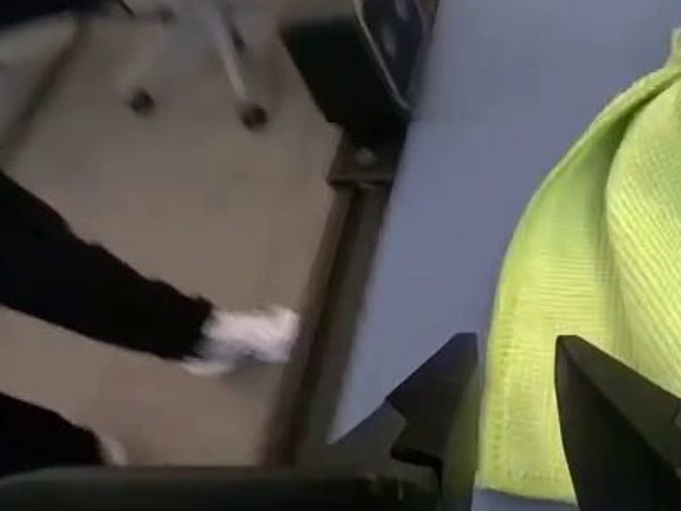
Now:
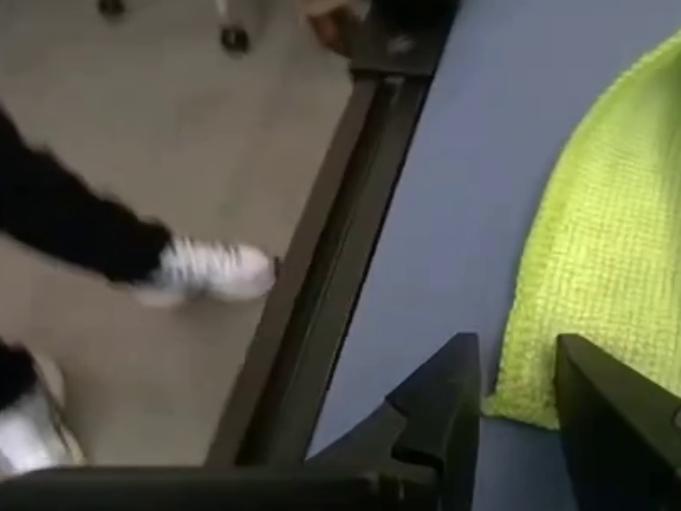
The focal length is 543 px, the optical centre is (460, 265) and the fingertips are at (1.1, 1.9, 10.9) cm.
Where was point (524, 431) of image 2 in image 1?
[505, 499]
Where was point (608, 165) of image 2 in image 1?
[550, 245]
